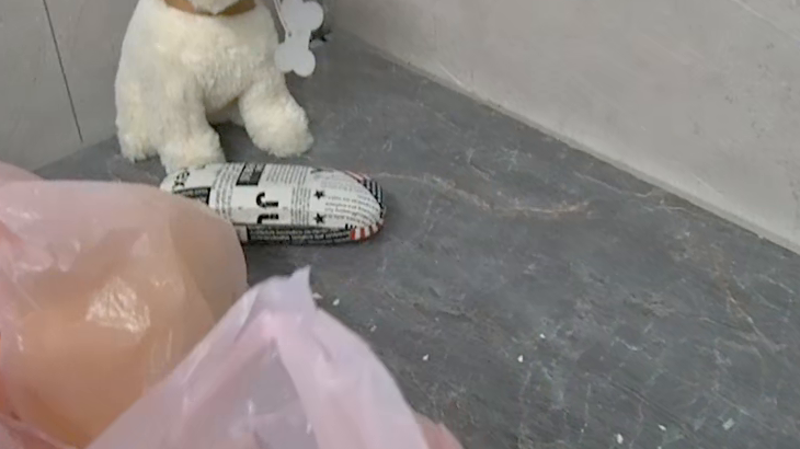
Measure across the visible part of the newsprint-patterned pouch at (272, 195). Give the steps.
Real size ≈ 5.7 cm
Edge pixels: (272, 162), (272, 245)
Apparent size = 245 − 162 = 83 px
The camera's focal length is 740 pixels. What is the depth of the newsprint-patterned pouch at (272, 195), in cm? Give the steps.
Depth = focal length × real size / apparent size = 740 × 5.7 / 83 = 50.8 cm
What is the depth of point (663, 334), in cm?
45.8
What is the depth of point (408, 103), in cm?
66.3
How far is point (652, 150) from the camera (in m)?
0.598
